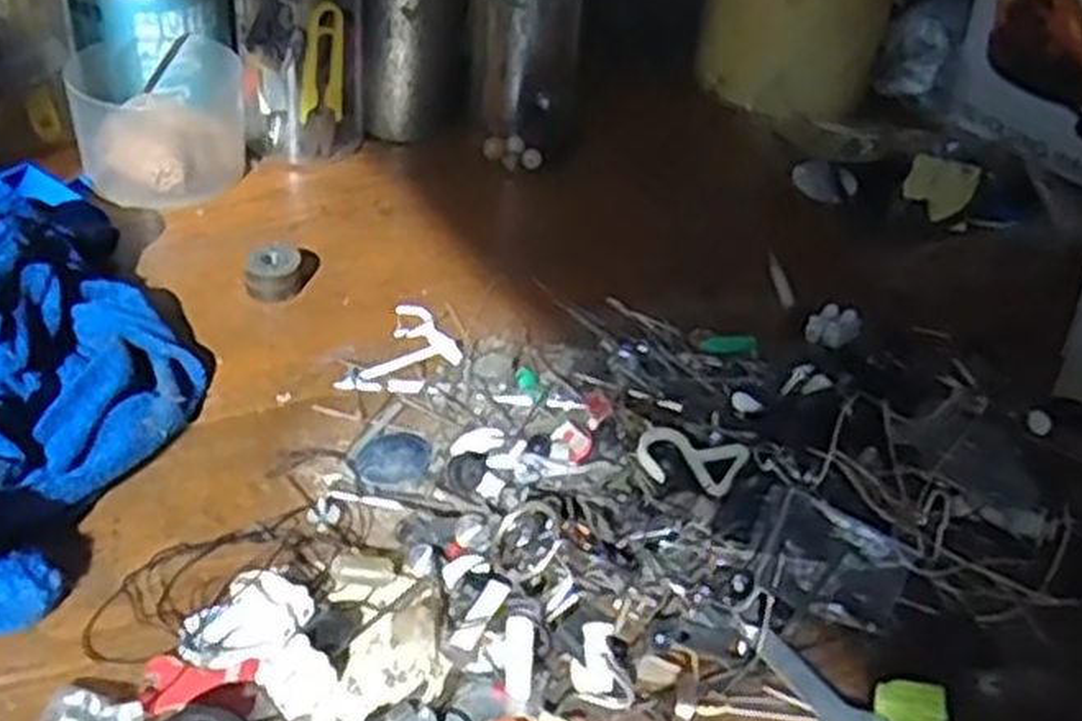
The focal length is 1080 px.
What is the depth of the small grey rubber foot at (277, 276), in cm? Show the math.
Opposite edges: (273, 242), (273, 303)
Actual size: about 3.0 cm
Size in the image = 303 - 242 = 61 px
Depth = focal length * actual size / size in the image = 1080 * 3.0 / 61 = 53.1 cm
